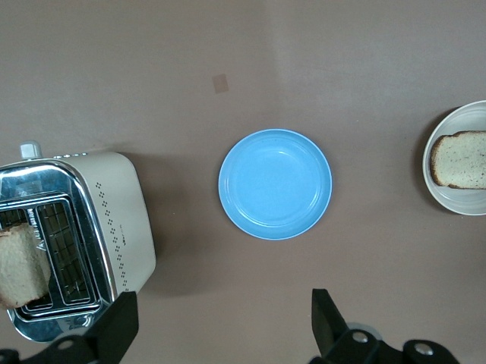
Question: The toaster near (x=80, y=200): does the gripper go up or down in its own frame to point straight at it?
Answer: Up.

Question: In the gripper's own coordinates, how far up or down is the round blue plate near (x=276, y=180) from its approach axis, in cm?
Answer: 3.9 centimeters up.

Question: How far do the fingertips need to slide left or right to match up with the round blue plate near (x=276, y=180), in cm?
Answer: 6.5 centimeters right.

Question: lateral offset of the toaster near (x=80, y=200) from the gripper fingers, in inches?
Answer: 7.7 inches left.

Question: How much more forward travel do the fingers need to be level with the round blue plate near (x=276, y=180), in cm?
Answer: 37.1 centimeters.

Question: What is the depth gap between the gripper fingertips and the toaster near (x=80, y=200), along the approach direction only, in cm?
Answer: 20.3 centimeters.

